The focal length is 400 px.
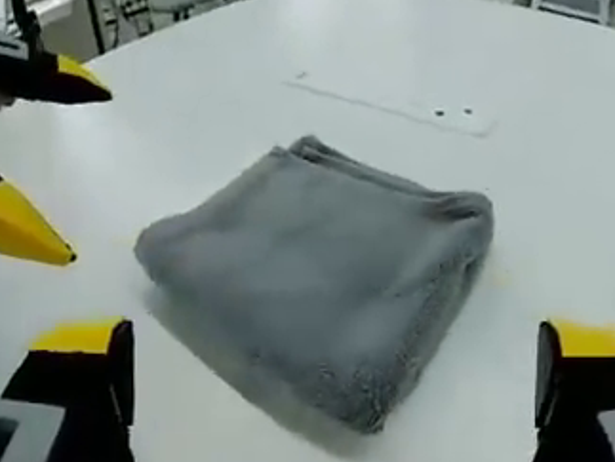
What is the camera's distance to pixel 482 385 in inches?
8.02

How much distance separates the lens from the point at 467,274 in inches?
10.25

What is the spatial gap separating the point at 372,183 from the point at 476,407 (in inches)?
6.72

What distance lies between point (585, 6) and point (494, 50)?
2005 millimetres

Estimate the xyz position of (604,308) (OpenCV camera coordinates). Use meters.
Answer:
(0.197, 0.065, 0.217)

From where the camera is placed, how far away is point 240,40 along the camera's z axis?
0.66 metres

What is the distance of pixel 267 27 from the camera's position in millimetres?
703

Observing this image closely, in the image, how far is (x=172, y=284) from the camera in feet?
0.81

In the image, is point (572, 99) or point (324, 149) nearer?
point (324, 149)

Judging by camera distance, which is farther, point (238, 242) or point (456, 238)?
point (238, 242)

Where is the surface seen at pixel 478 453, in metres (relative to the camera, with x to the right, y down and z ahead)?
(0.086, 0.122, 0.176)

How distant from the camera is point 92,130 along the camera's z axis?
0.47m

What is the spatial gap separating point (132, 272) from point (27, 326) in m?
0.10

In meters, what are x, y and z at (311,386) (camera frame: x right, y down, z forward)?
(0.001, 0.079, 0.192)

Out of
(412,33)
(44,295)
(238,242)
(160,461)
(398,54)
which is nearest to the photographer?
(160,461)

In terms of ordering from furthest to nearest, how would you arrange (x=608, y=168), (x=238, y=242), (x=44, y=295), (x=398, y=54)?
1. (x=398, y=54)
2. (x=608, y=168)
3. (x=44, y=295)
4. (x=238, y=242)

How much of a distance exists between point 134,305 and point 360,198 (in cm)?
17.8

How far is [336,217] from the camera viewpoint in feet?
0.86

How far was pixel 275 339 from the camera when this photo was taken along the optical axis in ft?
0.68

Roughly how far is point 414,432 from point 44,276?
299 mm

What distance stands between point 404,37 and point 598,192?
436 millimetres

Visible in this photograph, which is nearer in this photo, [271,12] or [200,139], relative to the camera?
[200,139]

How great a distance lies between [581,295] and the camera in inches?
9.03
